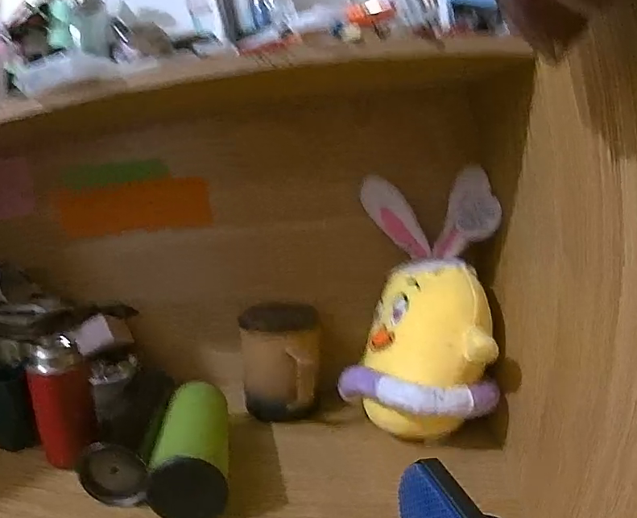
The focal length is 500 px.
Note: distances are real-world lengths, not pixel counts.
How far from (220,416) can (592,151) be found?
15.02 inches

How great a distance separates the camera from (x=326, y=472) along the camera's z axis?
42.9 centimetres

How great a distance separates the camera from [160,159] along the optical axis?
57.4 cm

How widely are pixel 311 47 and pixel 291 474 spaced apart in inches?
14.15

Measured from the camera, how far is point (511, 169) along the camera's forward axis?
438 mm

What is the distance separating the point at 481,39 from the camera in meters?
0.338

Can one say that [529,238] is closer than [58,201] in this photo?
Yes

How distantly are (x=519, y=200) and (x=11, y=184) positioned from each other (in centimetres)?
61.3

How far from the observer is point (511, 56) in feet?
1.139

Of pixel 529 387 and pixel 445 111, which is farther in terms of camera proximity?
pixel 445 111

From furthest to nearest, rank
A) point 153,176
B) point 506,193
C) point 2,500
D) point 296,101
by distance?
point 153,176, point 296,101, point 506,193, point 2,500

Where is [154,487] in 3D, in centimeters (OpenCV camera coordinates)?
(-11.9, 17.3, 33.3)

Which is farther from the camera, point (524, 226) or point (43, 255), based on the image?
point (43, 255)

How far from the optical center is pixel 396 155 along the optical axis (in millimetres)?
567

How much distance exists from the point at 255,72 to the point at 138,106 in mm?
139

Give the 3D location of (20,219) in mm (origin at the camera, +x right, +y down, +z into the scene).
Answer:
(-396, -64, 585)

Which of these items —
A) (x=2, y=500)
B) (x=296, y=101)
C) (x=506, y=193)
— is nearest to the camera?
(x=2, y=500)

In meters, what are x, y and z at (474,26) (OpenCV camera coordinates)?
(0.131, -0.179, 0.346)

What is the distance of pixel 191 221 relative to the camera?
1.920 feet

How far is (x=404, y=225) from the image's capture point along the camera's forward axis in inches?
21.39

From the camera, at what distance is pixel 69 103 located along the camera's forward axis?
35.4 centimetres

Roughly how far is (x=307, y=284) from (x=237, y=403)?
0.542ft

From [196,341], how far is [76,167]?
0.274 metres
